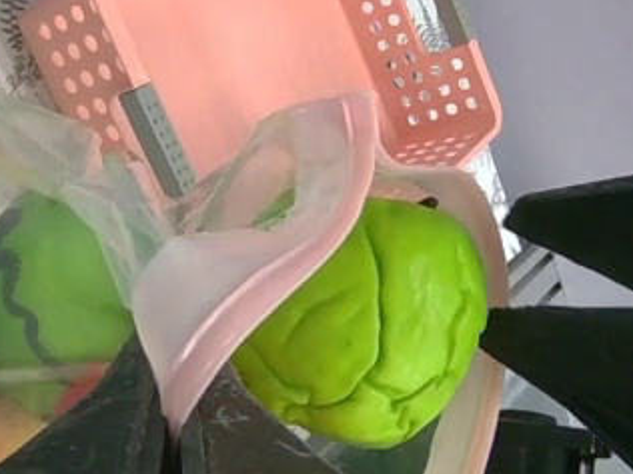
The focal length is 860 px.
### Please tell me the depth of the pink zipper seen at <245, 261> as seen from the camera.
About 127 mm.

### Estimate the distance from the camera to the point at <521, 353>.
About 238 mm.

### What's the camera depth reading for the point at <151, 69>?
About 491 mm.

